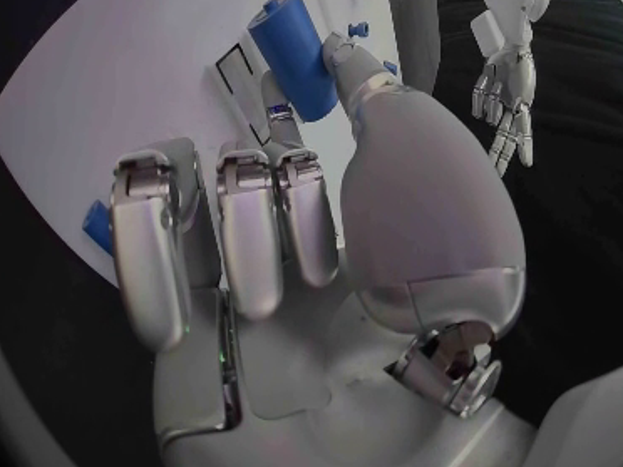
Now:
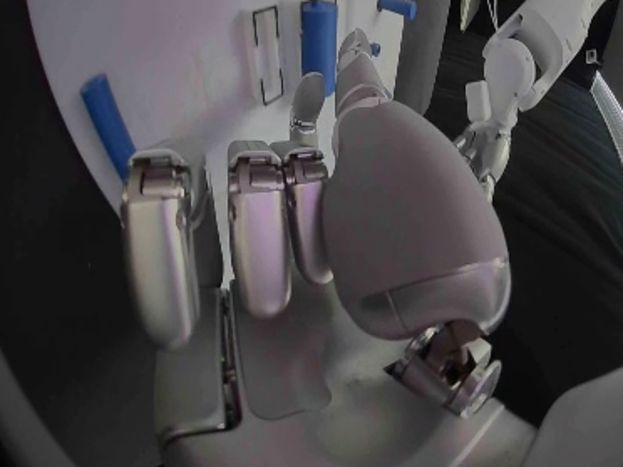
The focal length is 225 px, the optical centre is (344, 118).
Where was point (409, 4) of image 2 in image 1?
out of view
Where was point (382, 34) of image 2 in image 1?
[366, 10]
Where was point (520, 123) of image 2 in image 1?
[536, 33]
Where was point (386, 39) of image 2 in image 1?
[371, 13]
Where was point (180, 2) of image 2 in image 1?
[141, 91]
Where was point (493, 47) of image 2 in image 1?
out of view
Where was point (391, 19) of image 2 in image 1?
out of view
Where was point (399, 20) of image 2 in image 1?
out of view
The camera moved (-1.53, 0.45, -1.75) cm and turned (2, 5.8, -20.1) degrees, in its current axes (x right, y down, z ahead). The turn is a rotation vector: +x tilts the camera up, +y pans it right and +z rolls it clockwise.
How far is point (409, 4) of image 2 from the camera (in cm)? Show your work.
Same point in image 1: out of view, so can't triangulate
Estimated depth ≈ 22.6 cm
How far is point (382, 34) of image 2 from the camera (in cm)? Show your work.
Same point in image 1: (366, 10)
Lens distortion: too large to triangulate
Estimated depth ≈ 29.2 cm
